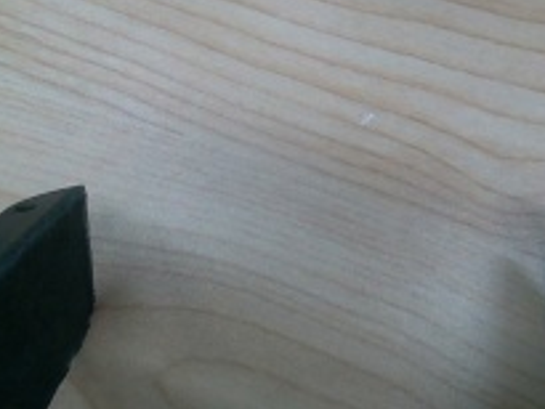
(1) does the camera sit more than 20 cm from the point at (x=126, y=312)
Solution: no
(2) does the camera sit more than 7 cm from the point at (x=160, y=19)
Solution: yes
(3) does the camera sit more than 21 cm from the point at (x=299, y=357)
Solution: no
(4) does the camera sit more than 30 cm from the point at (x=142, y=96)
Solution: no
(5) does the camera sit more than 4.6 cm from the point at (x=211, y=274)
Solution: yes
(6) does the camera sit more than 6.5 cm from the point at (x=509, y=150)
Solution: yes
